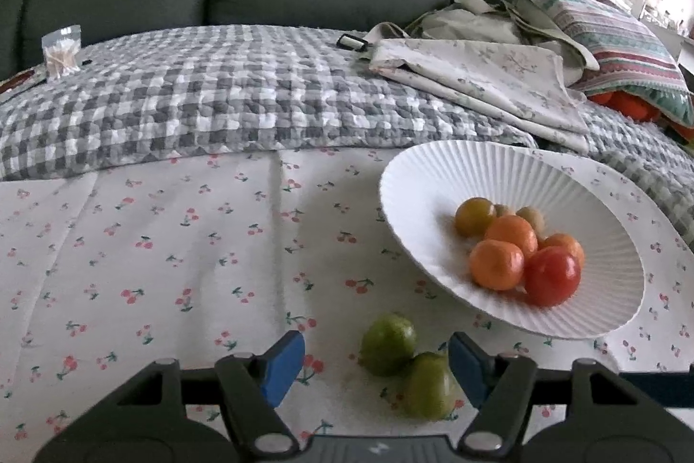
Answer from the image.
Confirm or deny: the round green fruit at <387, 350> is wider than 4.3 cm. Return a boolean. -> False
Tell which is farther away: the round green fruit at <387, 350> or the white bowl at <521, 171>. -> The white bowl is the farther one.
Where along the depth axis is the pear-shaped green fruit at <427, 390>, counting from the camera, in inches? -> Approximately 6.3 in.
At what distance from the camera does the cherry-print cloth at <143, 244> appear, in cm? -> 22.1 cm.
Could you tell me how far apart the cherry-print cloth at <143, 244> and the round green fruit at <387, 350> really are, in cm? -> Around 19.2 cm.
